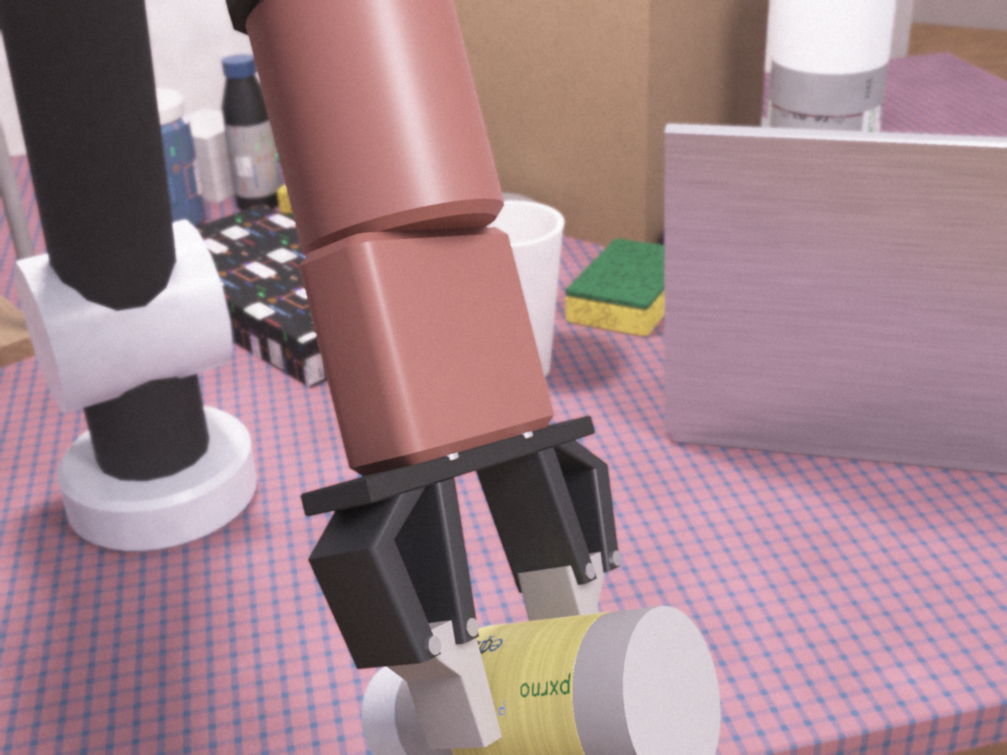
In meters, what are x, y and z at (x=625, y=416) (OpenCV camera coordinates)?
(0.080, 0.026, 0.807)

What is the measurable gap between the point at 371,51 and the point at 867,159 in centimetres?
37.7

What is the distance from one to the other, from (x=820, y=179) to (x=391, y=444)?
1.298 feet

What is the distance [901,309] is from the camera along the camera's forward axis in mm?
674

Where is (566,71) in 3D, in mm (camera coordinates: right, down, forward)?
(50, -245, 986)

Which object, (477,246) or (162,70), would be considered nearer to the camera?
(477,246)

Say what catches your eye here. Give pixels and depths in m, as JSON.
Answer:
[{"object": "bottle", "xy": [248, 135], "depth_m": 1.098}]

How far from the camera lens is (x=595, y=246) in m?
1.04

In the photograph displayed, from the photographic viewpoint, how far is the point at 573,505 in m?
0.37

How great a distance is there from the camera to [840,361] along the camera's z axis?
0.71 m

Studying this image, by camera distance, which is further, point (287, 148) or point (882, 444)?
point (882, 444)

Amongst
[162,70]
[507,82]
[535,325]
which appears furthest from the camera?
[162,70]

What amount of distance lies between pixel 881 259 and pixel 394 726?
0.42 metres

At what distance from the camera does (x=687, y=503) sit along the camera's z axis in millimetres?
722

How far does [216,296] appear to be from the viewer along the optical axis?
2.187 feet

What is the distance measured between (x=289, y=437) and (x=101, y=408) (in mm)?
148

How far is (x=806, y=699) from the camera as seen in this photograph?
1.919 ft

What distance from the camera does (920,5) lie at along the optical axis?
418.1 centimetres
